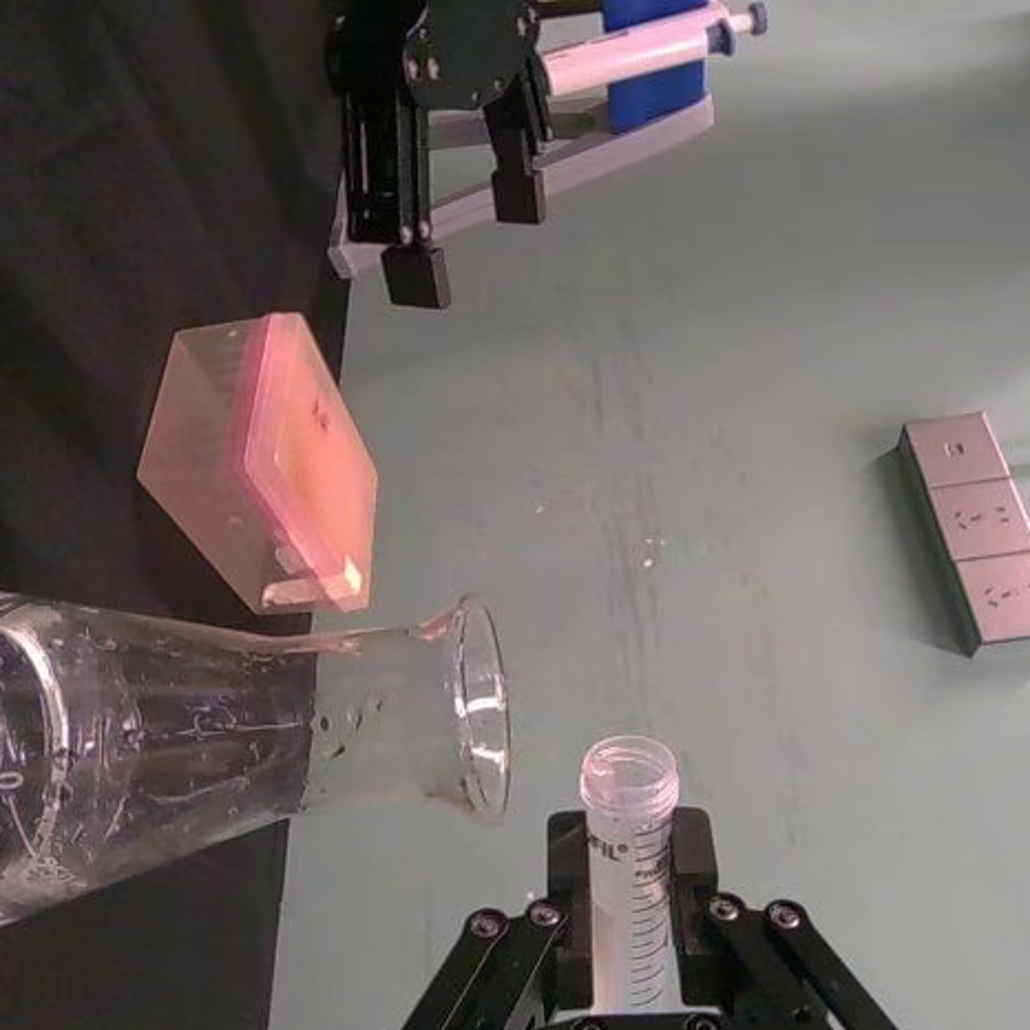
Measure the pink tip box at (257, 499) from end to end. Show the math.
Physical span ≈ 13.1 cm
Opposite edges: (250, 322), (263, 613)
Apparent span = sqrt((263 - 250)^2 + (613 - 322)^2) = 291 px
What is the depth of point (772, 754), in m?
0.77
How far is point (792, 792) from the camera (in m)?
0.75
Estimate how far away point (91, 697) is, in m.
0.15
